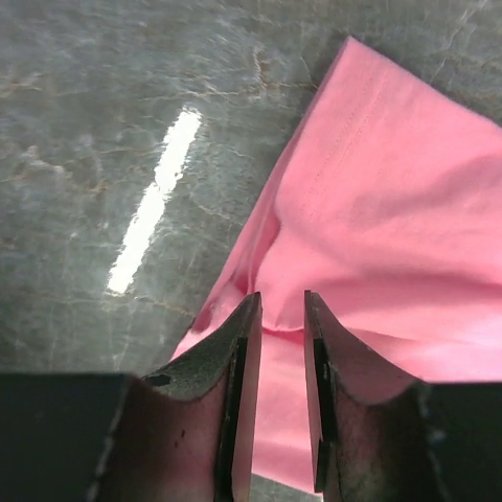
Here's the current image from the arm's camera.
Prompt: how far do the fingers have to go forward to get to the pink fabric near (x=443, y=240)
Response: around 5.4 centimetres

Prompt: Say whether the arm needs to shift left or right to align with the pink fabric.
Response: right

